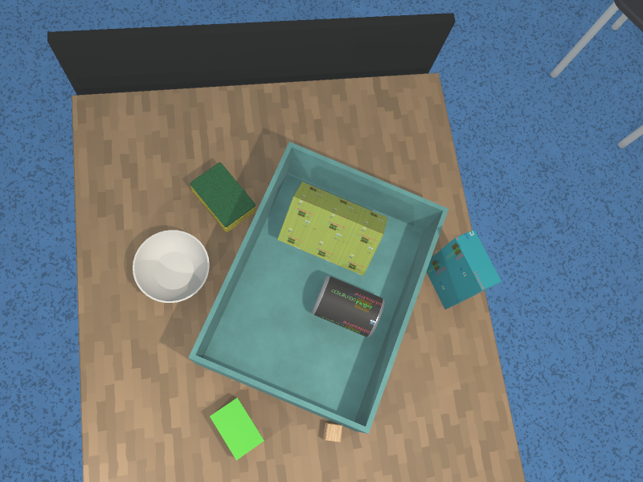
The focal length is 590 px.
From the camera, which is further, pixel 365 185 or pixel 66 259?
pixel 66 259

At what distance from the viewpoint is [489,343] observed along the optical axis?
1.089m

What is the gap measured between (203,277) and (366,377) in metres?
0.336

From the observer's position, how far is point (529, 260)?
6.937 ft

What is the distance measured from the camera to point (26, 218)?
1953 millimetres

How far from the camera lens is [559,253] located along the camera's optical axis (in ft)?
7.006

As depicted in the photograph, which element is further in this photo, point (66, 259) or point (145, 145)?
point (66, 259)

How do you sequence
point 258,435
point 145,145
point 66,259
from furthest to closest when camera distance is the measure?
1. point 66,259
2. point 145,145
3. point 258,435

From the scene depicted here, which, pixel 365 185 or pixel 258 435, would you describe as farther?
pixel 365 185

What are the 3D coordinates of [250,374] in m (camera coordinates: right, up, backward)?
(-0.123, -0.232, -1.022)

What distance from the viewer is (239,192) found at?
1074 millimetres

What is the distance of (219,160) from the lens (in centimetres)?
112.8

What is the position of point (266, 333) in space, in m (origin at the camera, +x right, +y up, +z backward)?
(-0.097, -0.164, -1.045)

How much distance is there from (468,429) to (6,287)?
153.1cm

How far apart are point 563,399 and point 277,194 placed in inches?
55.15

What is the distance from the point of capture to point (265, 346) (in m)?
1.038

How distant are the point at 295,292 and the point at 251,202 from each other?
18.1cm

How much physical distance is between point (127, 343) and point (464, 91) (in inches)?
67.46

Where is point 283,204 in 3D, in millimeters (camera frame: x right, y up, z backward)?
(-72, 69, -1115)

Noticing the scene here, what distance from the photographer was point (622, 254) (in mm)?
2163

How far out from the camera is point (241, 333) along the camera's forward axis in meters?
1.040

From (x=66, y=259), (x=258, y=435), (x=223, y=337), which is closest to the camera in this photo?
(x=258, y=435)

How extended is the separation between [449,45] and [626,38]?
764mm
